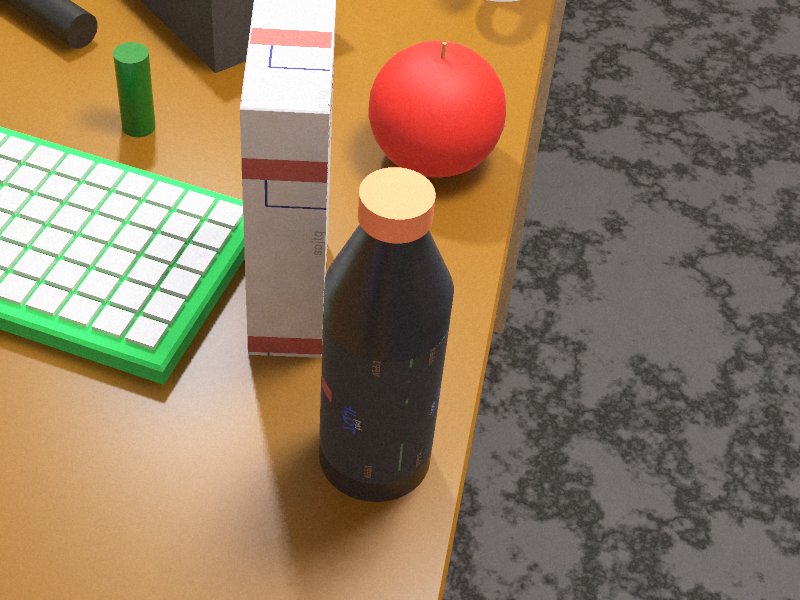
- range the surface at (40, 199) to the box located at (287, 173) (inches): 8.0
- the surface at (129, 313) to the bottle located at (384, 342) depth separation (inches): 5.3
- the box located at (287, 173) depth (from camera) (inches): 22.7
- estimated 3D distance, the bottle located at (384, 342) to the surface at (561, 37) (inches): 72.0
